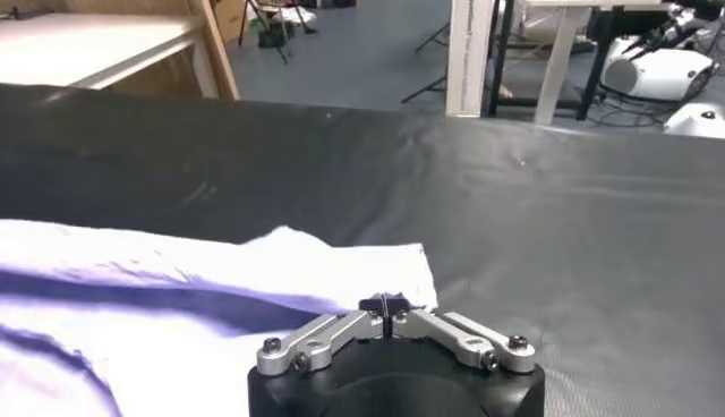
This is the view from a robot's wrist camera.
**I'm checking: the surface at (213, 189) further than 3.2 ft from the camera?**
No.

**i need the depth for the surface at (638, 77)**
7.0 ft or so.

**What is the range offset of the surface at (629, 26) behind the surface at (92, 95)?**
Something like 5.8 ft.

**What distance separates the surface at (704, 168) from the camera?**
Maybe 1.4 ft.

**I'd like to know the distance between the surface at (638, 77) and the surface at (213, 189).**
I'd say 8.4 ft.

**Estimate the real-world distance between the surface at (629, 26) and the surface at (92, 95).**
Around 10.0 ft, point to point.

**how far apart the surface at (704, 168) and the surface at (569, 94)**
Around 7.0 ft, point to point.

